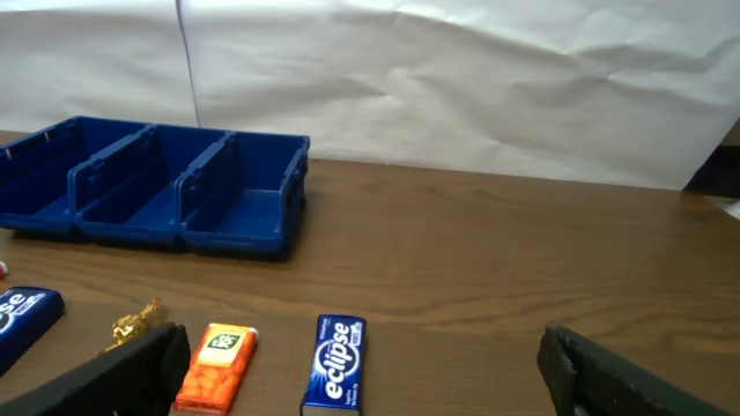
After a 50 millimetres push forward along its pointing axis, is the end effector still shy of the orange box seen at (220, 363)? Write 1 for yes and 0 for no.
1
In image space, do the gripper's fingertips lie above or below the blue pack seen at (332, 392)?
Above
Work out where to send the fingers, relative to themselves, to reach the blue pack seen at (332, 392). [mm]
Left: 25 millimetres, down: 144 millimetres, forward: 86 millimetres
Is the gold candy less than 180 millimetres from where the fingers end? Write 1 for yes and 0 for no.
0
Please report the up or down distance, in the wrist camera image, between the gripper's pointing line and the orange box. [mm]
Down: 141 millimetres
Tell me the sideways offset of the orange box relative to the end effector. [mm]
Left: 104 millimetres
